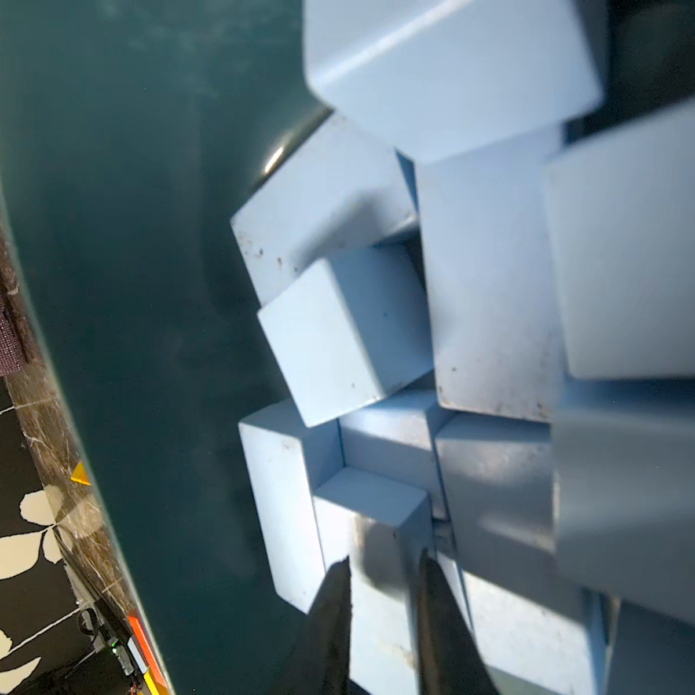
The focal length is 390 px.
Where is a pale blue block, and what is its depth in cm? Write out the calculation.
Location: (449, 76)
Edge pixels: (307, 81), (603, 81)
Size in the image = 603 - 307 = 296 px
True size: about 3.8 cm
Depth = focal length * true size / size in the image = 390 * 3.8 / 296 = 5.0 cm
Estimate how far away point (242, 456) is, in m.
0.131
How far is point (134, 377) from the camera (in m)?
0.110
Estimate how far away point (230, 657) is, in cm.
12.8
